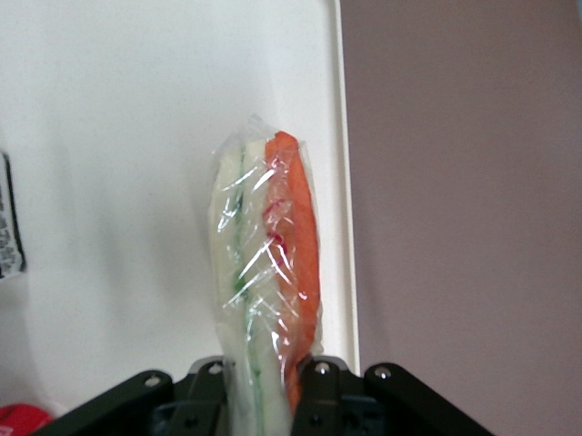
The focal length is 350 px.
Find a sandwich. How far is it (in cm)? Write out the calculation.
Location: (265, 273)
Edges: (215, 282), (319, 274)
Span in the image = sqrt((319 - 215)^2 + (282 - 274)^2) = 104 px
Physical span: about 3.5 cm
Distance from the camera = focal length * physical span / span in the image = 350 * 3.5 / 104 = 11.8 cm
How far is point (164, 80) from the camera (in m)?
0.223
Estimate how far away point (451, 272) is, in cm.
25.1
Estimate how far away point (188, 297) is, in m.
0.225
